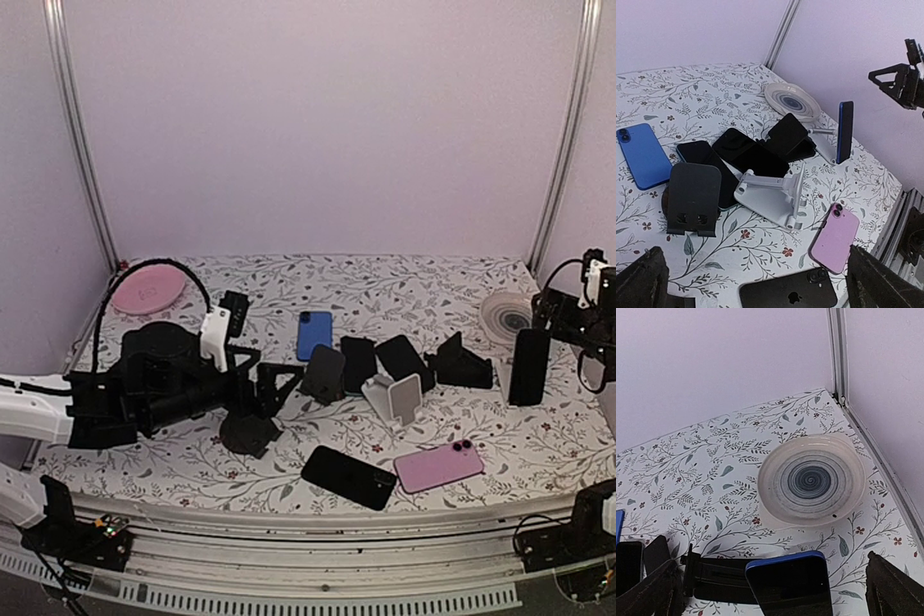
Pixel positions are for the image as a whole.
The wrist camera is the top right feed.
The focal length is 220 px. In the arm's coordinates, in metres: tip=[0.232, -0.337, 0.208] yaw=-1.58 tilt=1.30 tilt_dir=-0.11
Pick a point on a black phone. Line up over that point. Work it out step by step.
Black phone: at (790, 295)
Going straight down, the gripper lands at: (700, 305)
Gap right in the picture ≈ 0.122 m
Gap up in the picture ≈ 0.022 m
Picture right, in the arm's axes = (cos(yaw), sin(yaw)) = (cos(-1.58), sin(-1.58)) = (-0.009, -1.000)
Picture up, in the arm's axes = (-sin(yaw), cos(yaw)) = (1.000, -0.009)
Move = gap right × picture right + gap up × picture up = 0.122 × (-0.009, -1.000) + 0.022 × (1.000, -0.009) = (0.021, -0.122) m
New position = tip + move = (0.232, -0.337) + (0.021, -0.122) = (0.253, -0.459) m
Distance to move = √(0.021² + (-0.122)²) = 0.124 m
Already lined up (within 0.02 m)? 0.124 ≥ 0.02, so no
